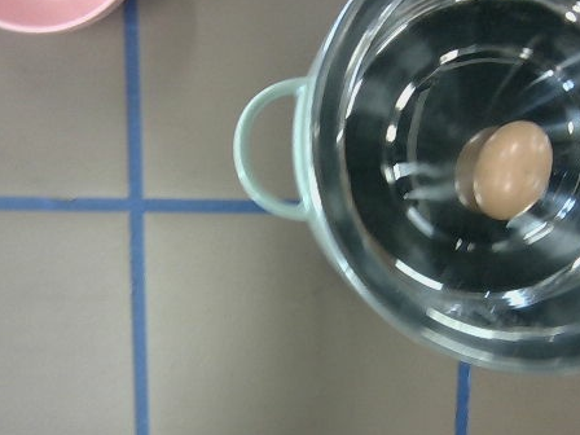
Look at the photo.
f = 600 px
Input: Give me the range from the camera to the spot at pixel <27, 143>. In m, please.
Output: around 0.441 meters
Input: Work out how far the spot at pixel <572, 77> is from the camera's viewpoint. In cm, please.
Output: around 39.0 centimeters
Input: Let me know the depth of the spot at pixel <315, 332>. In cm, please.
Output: around 45.2 centimeters
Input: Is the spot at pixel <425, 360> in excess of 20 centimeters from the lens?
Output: yes
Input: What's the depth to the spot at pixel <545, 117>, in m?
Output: around 0.400 meters
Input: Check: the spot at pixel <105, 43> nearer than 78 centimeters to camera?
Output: yes
